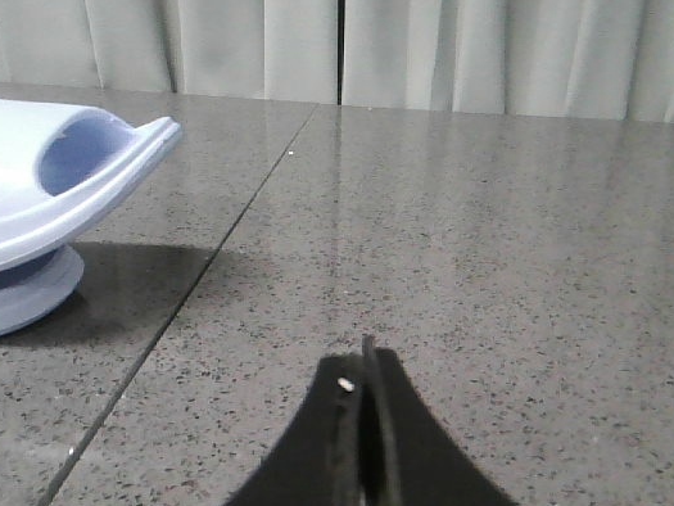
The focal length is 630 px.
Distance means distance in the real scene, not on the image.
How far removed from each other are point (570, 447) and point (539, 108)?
0.541 metres

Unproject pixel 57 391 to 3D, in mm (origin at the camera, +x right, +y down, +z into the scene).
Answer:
(-112, 55, 258)

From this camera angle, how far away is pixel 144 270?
0.348m

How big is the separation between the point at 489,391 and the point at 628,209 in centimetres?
25.4

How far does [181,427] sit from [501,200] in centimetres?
30.4

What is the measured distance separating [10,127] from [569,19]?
570 mm

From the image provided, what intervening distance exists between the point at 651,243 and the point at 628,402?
17.7cm

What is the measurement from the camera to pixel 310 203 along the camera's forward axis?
446mm

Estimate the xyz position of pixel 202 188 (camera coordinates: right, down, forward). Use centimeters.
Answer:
(-9.9, -4.8, 46.6)

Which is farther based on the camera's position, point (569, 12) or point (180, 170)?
point (569, 12)

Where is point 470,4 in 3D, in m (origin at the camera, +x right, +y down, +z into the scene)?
(0.140, -0.260, 0.654)

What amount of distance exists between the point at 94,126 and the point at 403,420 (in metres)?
0.265

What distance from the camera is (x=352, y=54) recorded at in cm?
70.7

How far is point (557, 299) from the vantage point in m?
0.333

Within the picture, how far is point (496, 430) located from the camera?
9.58 inches

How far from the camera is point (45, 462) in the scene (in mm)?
224

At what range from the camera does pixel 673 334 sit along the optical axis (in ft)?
1.005

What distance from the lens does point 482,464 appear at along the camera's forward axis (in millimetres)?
228

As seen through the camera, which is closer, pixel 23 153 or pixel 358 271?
pixel 23 153

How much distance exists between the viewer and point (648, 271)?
36.6 centimetres

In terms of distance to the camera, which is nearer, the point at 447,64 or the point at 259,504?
the point at 259,504

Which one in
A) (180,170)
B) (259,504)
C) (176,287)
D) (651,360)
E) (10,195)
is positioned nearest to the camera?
(259,504)

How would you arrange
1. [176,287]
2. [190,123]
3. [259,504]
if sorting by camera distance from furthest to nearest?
1. [190,123]
2. [176,287]
3. [259,504]
